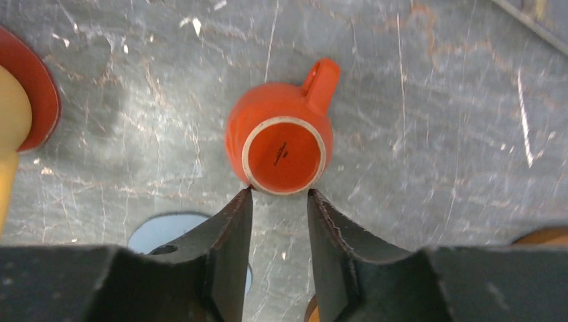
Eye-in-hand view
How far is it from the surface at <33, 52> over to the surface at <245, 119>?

12.9 centimeters

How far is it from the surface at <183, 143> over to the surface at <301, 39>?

9.5 centimeters

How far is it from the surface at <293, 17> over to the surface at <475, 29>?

11.2 centimeters

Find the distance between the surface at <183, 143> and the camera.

18.0 centimeters

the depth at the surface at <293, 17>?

16.5 centimeters

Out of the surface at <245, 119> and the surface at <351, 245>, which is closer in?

the surface at <351, 245>

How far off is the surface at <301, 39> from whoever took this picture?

16.9 centimeters

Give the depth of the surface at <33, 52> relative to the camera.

15.8 centimeters

